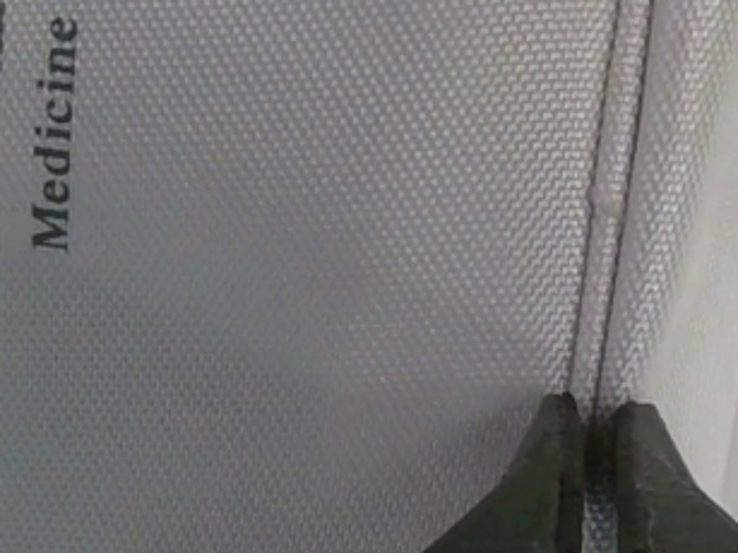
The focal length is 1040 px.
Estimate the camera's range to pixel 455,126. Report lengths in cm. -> roughly 15.1 centimeters
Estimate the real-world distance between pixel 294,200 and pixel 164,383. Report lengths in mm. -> roughly 39 millimeters
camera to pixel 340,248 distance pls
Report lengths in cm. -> roughly 16.2 centimeters
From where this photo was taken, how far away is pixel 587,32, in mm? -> roughly 141 millimeters
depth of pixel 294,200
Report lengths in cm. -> roughly 16.4 centimeters
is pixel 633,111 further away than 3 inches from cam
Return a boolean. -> true
